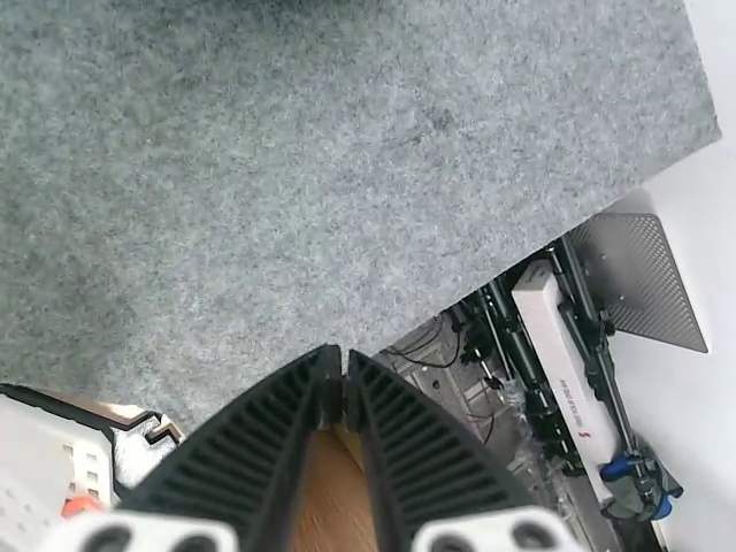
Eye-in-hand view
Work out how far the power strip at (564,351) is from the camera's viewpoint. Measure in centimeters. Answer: 110.2 centimeters.
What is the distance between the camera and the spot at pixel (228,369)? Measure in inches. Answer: 10.8 inches.
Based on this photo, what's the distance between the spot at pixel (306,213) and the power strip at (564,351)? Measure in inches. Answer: 37.4 inches.
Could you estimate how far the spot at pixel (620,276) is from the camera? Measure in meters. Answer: 1.007 meters.
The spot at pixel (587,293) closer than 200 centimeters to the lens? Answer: Yes.
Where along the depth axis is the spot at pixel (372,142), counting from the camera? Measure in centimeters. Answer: 28.3 centimeters.
